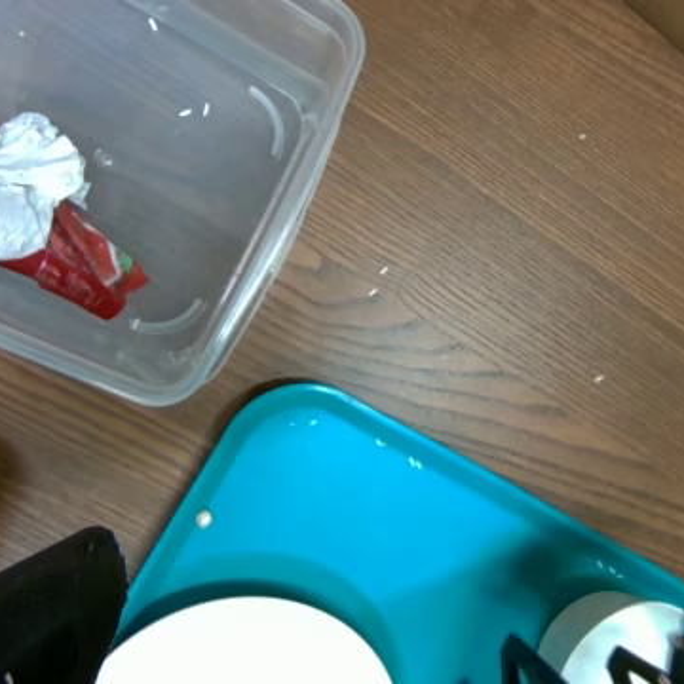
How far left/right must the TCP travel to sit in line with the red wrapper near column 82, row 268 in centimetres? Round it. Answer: left by 16
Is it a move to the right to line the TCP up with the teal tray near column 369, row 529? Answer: no
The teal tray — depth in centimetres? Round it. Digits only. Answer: 37
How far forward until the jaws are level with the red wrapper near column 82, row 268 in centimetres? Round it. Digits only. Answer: 21
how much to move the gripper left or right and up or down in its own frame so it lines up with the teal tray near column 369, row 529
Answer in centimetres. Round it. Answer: left by 3; down by 19
